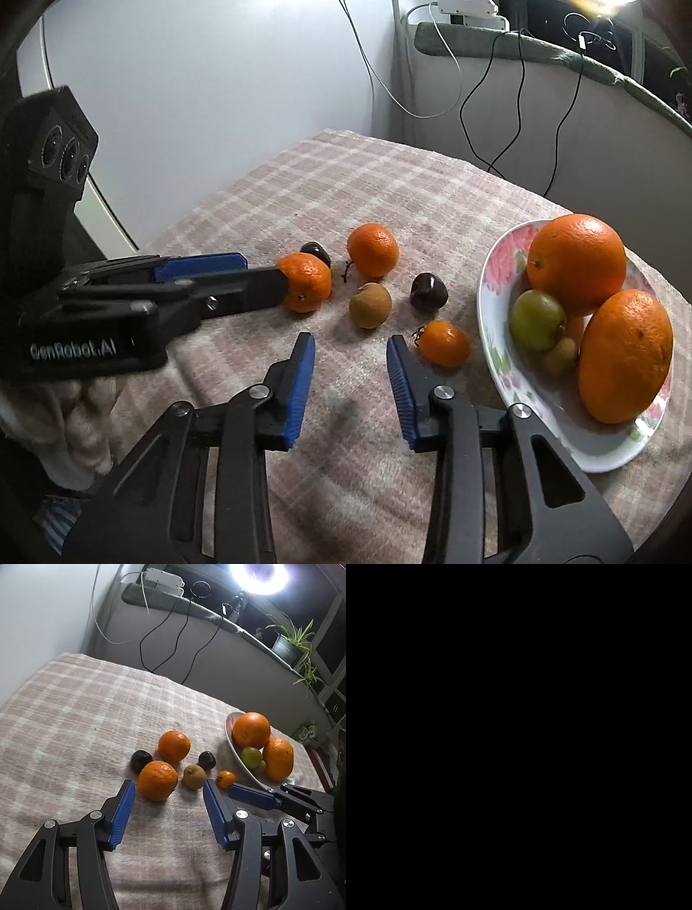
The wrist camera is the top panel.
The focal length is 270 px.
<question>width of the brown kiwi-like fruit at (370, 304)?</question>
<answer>Roughly 2.4 cm</answer>
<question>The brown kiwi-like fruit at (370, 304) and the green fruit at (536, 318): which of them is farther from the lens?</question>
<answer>The brown kiwi-like fruit</answer>
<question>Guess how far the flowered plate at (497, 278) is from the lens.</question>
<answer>Roughly 14.2 cm</answer>
